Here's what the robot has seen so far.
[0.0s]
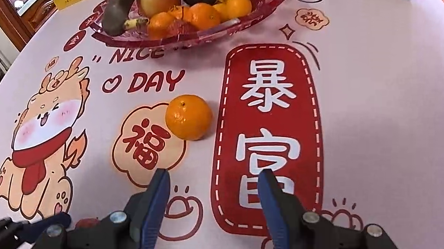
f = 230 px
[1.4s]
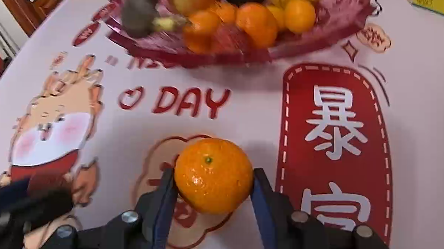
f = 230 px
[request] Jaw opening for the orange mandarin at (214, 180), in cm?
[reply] 4.1 centimetres
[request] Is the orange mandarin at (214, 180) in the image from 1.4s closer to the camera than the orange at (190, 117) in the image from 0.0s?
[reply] yep
